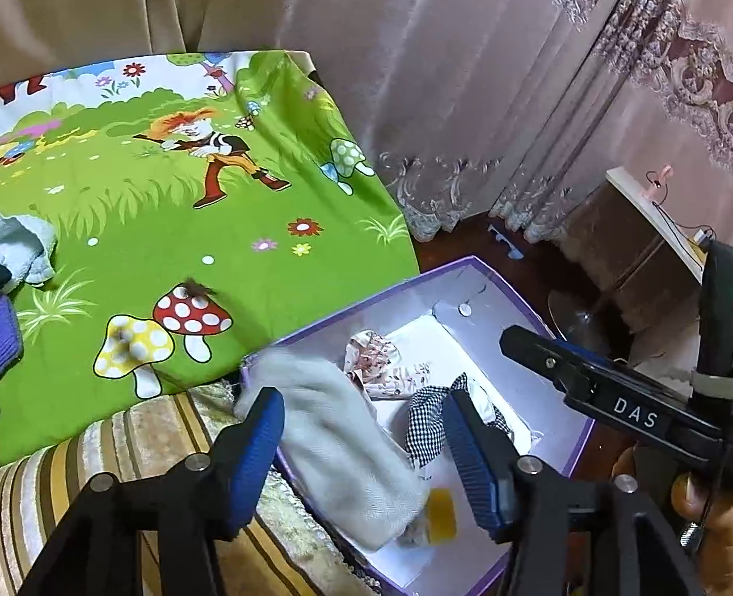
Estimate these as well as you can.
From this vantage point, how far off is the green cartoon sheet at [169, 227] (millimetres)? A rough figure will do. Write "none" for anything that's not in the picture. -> 288 mm
